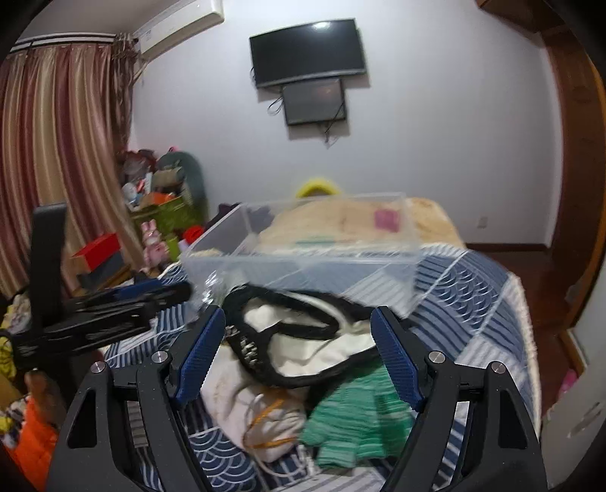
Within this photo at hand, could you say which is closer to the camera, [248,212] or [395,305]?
[395,305]

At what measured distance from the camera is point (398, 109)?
118.5 centimetres

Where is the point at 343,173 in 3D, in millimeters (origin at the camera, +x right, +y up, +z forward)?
(316, 525, 1494)

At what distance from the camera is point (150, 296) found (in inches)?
5.99

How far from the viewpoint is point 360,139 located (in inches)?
53.38

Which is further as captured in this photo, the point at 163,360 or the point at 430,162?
the point at 430,162

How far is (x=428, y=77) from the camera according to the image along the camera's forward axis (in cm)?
100.9

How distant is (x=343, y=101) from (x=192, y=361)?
4.988 feet

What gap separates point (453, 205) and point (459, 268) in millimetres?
1524

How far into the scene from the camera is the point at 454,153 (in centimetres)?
120.5

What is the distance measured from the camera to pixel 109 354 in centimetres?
21.7

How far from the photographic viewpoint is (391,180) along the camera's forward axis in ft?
4.693

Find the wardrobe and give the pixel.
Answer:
[503, 7]

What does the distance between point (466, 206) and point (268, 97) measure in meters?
1.597

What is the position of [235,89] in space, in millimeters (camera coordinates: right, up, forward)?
(-434, 1164, 1348)

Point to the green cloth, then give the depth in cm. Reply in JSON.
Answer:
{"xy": [356, 423], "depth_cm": 11.8}

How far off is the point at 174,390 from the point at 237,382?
10.6cm

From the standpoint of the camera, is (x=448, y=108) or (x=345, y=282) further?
(x=448, y=108)

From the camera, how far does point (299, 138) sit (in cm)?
144.3
